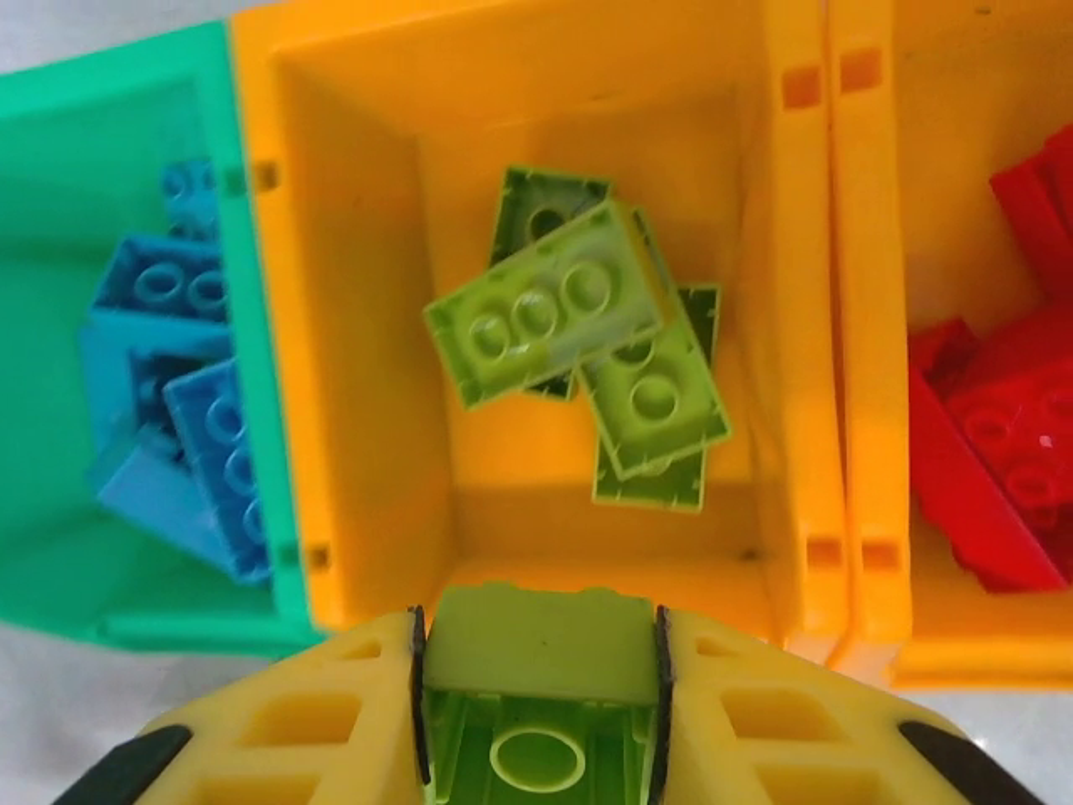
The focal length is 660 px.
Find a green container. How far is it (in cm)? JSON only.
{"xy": [94, 124], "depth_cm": 17.3}
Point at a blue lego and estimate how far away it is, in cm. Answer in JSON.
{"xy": [203, 401], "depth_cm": 19.8}
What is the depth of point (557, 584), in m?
0.208
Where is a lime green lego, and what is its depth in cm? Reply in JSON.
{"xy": [579, 294], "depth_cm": 16.1}
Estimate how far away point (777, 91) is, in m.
0.119
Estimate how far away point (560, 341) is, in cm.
16.6
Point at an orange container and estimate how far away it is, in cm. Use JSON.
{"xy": [389, 113], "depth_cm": 18.1}
